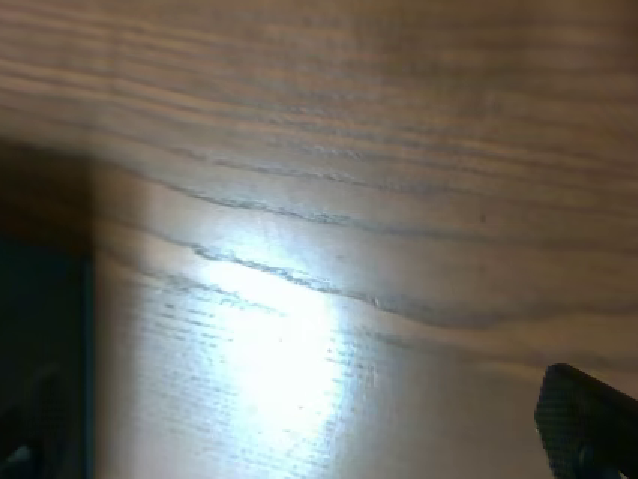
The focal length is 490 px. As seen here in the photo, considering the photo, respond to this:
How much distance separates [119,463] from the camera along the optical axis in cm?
26.9

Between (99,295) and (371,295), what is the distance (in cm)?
13.1

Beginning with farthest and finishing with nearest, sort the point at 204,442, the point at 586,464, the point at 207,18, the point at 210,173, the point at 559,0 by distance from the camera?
the point at 204,442 → the point at 210,173 → the point at 207,18 → the point at 559,0 → the point at 586,464

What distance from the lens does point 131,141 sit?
201mm

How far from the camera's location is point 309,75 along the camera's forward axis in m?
0.177

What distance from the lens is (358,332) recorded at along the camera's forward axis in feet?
0.687

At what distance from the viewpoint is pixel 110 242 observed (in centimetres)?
22.1

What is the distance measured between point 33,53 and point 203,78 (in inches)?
3.03

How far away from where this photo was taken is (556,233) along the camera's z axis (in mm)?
179

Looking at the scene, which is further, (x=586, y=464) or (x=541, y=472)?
(x=541, y=472)

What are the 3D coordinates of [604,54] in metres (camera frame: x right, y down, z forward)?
(0.091, -0.059, 0.156)

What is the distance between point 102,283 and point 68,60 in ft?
0.330

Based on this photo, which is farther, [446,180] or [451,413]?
[451,413]

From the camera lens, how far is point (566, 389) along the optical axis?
0.089 metres

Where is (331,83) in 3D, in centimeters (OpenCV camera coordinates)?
(0.4, -5.7, 17.6)

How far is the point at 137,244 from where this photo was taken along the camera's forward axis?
0.714 ft

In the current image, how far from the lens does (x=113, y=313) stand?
234 mm

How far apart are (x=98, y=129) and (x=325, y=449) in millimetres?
179

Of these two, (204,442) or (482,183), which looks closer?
(482,183)

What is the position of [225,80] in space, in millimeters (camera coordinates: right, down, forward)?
(-36, -61, 184)

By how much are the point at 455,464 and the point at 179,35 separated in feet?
0.709

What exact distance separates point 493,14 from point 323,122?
2.64 inches

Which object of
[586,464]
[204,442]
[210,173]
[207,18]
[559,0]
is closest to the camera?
[586,464]
